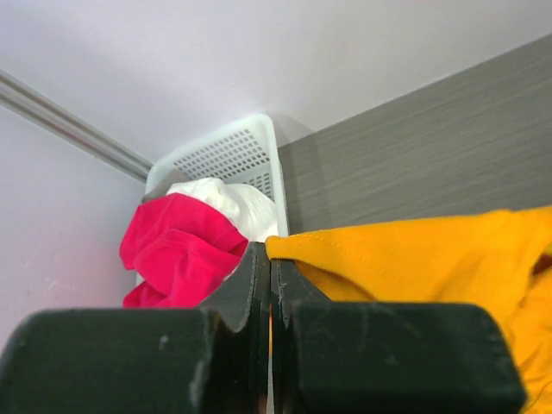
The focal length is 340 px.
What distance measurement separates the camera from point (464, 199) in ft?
1.458

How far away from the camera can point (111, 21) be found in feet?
1.301

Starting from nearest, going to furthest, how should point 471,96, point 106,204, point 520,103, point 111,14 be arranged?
point 111,14
point 520,103
point 471,96
point 106,204

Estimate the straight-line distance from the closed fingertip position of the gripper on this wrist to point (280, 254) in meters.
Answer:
0.025

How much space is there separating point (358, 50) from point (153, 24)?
10.63 inches

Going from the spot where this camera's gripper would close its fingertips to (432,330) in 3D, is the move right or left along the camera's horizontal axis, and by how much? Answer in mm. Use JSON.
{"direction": "right", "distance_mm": 19}

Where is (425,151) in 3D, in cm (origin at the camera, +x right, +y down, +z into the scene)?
(21.9, -8.5, 49.6)

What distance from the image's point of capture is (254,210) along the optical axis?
0.552 m

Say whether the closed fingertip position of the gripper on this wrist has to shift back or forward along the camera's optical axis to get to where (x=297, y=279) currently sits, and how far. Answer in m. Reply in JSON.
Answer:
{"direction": "back", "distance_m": 0.050}

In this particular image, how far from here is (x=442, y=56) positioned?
488mm

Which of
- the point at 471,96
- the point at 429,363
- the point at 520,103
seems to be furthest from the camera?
the point at 471,96

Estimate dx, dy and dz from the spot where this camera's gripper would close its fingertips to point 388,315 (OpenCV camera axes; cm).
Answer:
(1.5, -0.7, -11.5)

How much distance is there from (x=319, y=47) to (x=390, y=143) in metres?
0.182

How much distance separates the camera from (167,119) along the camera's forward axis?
0.549 meters

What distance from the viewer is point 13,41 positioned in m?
0.405

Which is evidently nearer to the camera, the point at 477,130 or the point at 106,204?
the point at 477,130

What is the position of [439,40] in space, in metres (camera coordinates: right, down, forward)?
(0.225, -0.234, 0.464)

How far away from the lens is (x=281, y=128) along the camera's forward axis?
598 millimetres

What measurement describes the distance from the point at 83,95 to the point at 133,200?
0.191 m

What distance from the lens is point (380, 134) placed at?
0.543m

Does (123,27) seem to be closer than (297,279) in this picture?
No

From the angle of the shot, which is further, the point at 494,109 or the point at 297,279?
the point at 494,109

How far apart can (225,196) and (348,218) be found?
187 mm

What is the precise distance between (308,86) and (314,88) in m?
0.011

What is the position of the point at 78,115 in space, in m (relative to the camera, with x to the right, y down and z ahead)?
(-0.305, -0.145, 0.518)

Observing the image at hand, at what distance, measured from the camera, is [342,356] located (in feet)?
0.103

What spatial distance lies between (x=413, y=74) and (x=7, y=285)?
0.615 metres
